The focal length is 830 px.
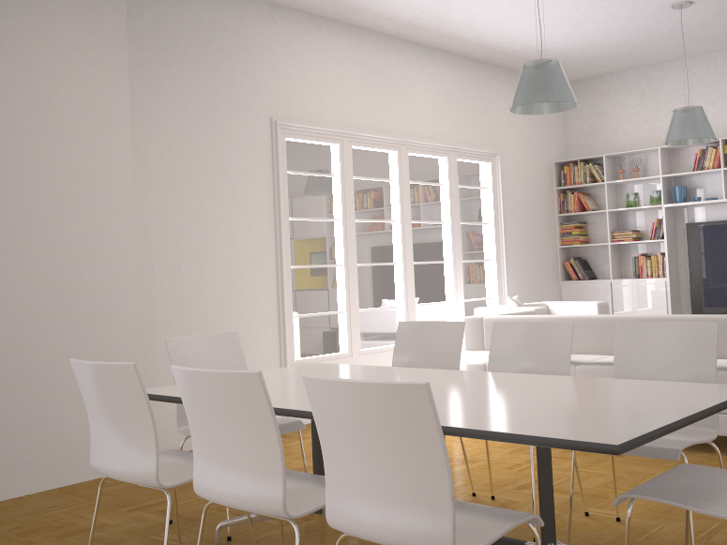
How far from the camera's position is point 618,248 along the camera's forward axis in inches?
386

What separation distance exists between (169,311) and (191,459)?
2622 mm

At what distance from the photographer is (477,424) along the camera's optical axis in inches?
104

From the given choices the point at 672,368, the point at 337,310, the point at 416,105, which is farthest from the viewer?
the point at 416,105

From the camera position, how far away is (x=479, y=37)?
814 centimetres

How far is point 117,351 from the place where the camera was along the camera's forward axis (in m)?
5.48

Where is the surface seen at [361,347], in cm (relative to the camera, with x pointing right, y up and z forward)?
(-2, -67, 753)

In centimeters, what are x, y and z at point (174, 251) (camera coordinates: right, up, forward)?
(-136, 15, 604)

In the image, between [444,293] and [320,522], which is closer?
[320,522]

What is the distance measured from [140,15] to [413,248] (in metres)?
3.45

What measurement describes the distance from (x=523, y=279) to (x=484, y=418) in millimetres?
6925

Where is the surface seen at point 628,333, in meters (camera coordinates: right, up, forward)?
(1.25, -0.29, 3.92)

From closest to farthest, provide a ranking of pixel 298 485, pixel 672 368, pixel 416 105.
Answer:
pixel 298 485
pixel 672 368
pixel 416 105

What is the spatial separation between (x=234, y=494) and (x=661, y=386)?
1.68m

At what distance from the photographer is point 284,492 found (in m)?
2.66

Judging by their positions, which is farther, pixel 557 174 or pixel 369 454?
pixel 557 174

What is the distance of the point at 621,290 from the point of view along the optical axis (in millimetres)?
9555

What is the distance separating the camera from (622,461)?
16.8ft

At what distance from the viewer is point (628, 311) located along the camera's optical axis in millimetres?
9512

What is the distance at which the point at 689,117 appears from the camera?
23.5 feet

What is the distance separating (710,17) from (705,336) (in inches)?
206

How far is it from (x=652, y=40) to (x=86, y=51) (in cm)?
583

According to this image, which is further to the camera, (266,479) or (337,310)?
(337,310)
